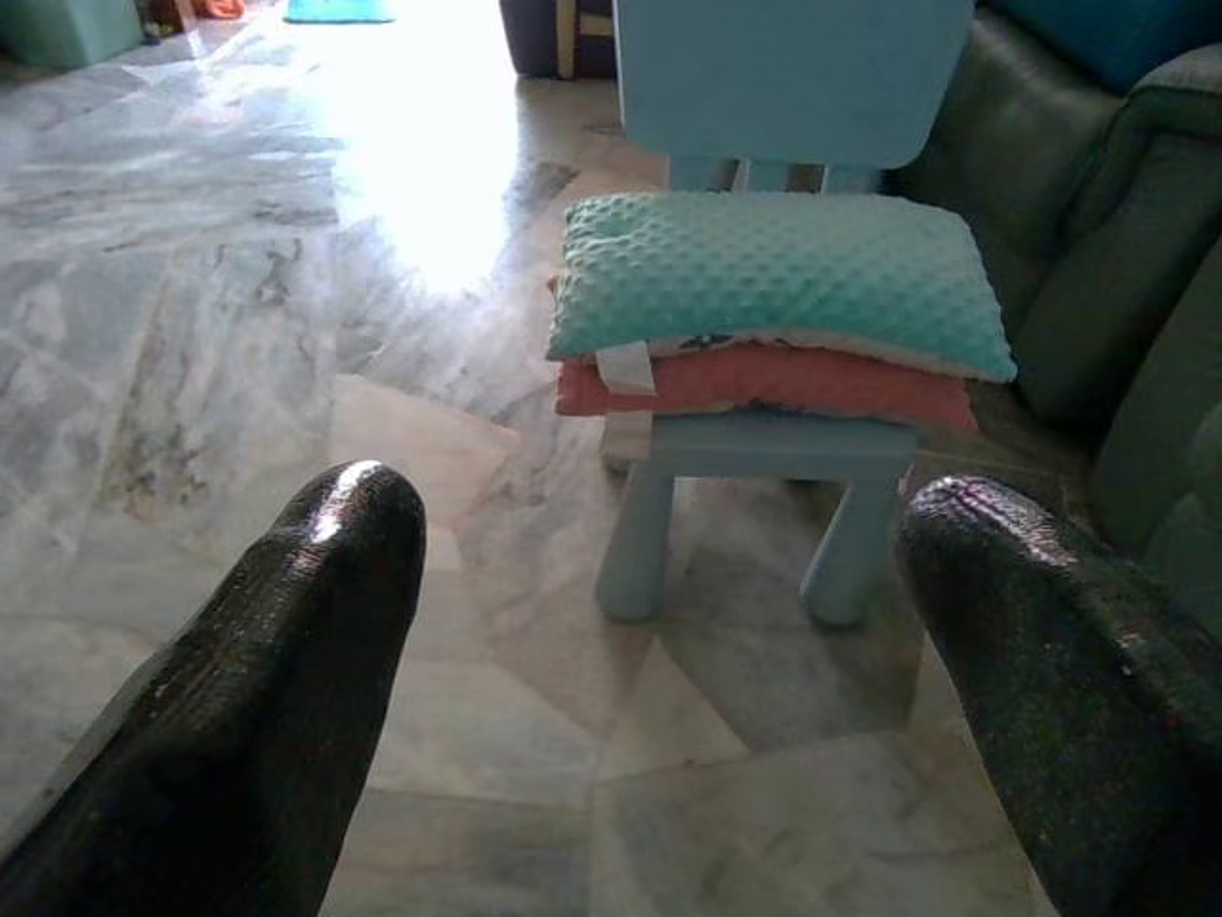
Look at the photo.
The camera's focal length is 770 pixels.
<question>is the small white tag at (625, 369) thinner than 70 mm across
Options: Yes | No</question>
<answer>Yes</answer>
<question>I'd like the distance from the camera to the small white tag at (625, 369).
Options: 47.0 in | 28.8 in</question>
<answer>28.8 in</answer>
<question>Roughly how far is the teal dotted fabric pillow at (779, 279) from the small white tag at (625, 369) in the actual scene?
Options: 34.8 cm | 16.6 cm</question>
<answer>16.6 cm</answer>
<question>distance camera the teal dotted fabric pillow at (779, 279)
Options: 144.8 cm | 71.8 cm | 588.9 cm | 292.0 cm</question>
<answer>71.8 cm</answer>
